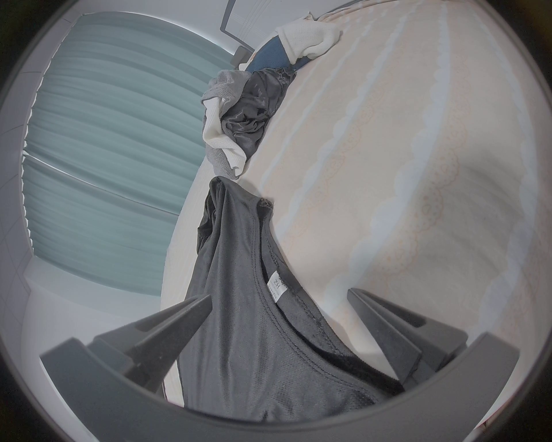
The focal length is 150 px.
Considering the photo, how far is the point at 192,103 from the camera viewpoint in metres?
1.025

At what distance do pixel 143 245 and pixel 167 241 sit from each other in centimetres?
32.5

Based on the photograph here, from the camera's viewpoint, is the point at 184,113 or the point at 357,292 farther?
the point at 184,113

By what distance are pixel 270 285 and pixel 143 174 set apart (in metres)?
1.690

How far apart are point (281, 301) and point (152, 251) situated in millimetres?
2115

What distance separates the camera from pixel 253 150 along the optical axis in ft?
0.840

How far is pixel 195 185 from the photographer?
808 millimetres

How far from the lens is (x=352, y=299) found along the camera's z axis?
2.90 inches

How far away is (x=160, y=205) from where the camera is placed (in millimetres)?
1334

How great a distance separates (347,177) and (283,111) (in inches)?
8.26

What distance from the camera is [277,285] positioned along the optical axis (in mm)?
114

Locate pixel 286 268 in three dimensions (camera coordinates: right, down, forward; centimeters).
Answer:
(0.9, 3.9, 12.0)

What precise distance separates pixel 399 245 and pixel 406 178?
4.1cm

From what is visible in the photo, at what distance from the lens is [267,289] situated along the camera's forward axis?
117mm

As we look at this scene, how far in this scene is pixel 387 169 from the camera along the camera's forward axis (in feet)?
0.270

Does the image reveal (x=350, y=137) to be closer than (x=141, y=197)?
Yes

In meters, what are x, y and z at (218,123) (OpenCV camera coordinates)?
(-0.102, -0.174, 0.227)

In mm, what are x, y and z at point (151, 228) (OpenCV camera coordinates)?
(-1411, 88, 1389)

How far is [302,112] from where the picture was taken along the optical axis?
18.3cm

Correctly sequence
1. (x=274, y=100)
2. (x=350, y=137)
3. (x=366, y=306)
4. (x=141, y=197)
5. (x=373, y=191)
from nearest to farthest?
(x=366, y=306) < (x=373, y=191) < (x=350, y=137) < (x=274, y=100) < (x=141, y=197)

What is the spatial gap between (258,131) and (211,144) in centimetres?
8.9

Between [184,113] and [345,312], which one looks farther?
[184,113]

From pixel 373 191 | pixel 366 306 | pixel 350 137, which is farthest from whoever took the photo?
pixel 350 137
